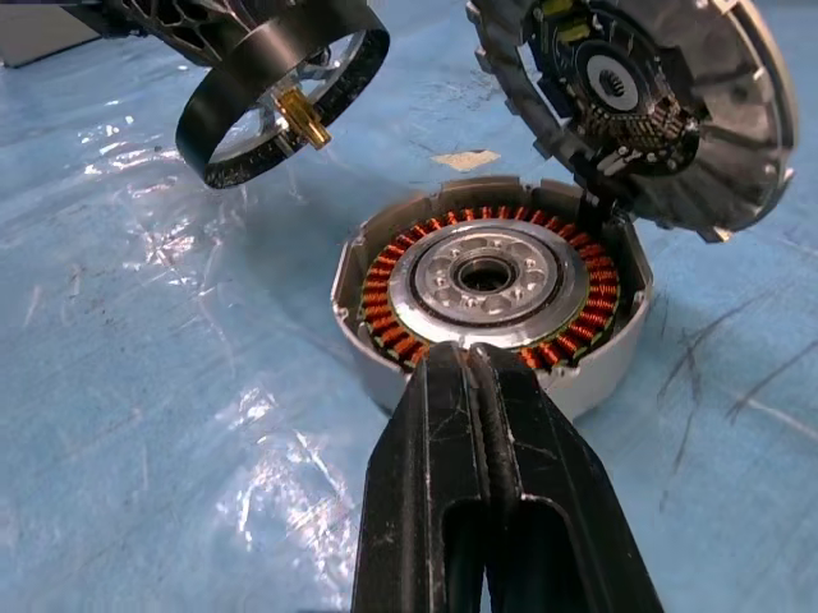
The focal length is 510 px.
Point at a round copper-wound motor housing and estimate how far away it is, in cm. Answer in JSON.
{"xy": [390, 319], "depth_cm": 14.7}
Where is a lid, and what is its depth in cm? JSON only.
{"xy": [660, 98], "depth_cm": 11.0}
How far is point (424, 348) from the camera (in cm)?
13.9
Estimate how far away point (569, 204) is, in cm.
16.9
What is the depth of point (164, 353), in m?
0.193
